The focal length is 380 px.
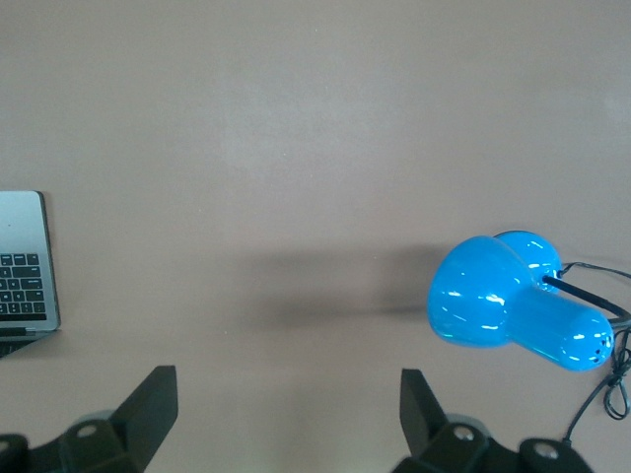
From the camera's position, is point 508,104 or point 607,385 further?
point 607,385

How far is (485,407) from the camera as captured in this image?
2.020 feet

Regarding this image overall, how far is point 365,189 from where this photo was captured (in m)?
0.559

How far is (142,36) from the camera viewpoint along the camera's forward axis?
522 millimetres

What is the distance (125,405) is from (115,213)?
20.05 inches

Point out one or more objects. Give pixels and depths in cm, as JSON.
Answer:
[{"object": "lamp", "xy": [518, 302], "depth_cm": 32.9}, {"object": "laptop", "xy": [25, 259], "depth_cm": 55.7}]

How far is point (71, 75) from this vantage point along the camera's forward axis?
529 millimetres

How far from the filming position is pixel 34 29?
51.9cm

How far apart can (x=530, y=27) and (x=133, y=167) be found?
0.596 m

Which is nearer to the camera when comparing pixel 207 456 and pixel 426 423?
pixel 426 423

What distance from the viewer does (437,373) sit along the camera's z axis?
23.86 inches

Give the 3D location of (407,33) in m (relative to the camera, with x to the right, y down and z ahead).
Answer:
(0.125, -0.284, 0.527)

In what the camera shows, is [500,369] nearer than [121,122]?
No

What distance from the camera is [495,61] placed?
534 mm

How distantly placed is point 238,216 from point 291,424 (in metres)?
0.346

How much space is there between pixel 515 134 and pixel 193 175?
1.544ft

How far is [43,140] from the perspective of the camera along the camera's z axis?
0.541 m

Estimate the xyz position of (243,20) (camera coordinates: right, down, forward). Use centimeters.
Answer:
(-10.3, -30.0, 52.1)
